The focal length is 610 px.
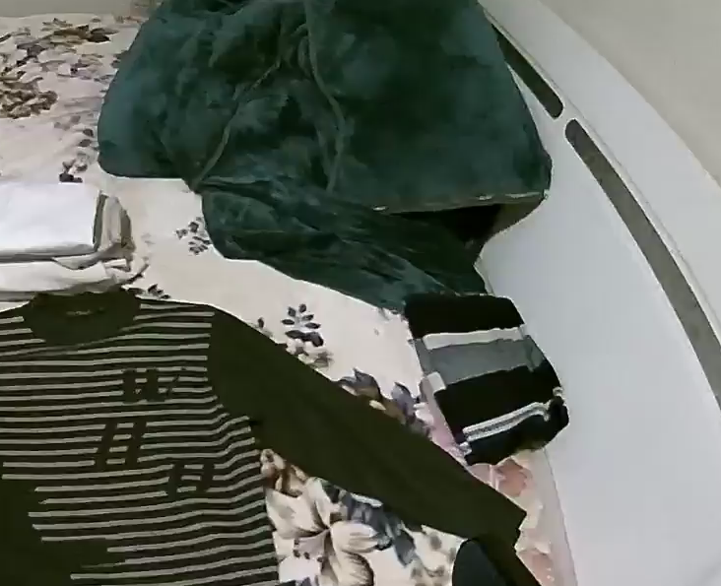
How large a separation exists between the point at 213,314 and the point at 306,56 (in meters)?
0.491

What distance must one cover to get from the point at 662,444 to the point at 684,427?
0.118 ft

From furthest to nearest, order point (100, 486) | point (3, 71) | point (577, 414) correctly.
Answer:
point (3, 71)
point (577, 414)
point (100, 486)

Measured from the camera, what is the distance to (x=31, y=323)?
25.31 inches

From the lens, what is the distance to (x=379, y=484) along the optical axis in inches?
25.22

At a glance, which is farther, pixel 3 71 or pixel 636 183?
pixel 3 71

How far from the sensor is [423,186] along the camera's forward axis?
2.904 feet

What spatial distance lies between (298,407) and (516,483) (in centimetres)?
30.4

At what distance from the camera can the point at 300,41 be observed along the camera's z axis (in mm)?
964

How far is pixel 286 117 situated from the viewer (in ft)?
3.048

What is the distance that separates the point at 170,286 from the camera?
75.6cm

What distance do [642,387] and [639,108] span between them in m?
0.356

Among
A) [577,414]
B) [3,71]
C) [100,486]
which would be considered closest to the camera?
[100,486]

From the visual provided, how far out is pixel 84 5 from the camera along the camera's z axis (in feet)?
5.014

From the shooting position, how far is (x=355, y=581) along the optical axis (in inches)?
21.88

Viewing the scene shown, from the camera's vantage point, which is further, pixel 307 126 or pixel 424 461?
pixel 307 126

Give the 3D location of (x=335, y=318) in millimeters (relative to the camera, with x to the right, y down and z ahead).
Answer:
(-33, 34, 802)

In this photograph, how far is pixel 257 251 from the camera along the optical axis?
841 mm

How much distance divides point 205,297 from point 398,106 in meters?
0.420

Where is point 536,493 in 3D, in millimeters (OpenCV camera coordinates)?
(240, 246, 732)

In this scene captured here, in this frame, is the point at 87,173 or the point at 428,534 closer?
the point at 428,534

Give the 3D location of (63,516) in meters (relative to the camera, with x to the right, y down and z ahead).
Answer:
(-0.279, 0.215, 0.500)

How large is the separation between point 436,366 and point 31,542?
0.529m
